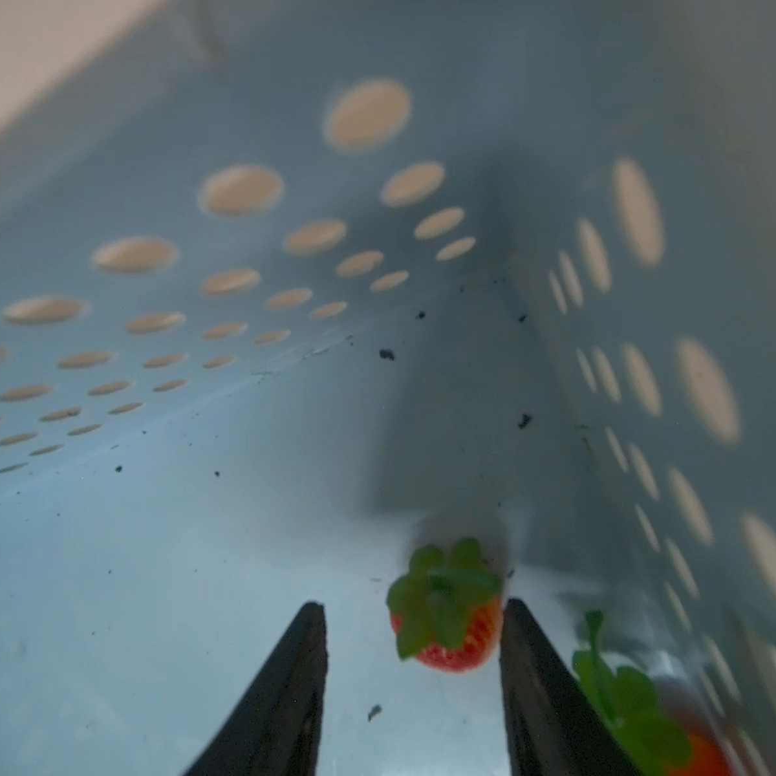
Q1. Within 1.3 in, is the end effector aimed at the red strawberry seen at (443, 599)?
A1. yep

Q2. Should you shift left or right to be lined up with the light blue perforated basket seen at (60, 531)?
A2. Pretty sure it's left.

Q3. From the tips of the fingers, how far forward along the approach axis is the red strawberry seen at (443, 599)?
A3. It's 0.5 in.

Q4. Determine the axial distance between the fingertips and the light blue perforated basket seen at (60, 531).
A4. Around 1.8 in to go.

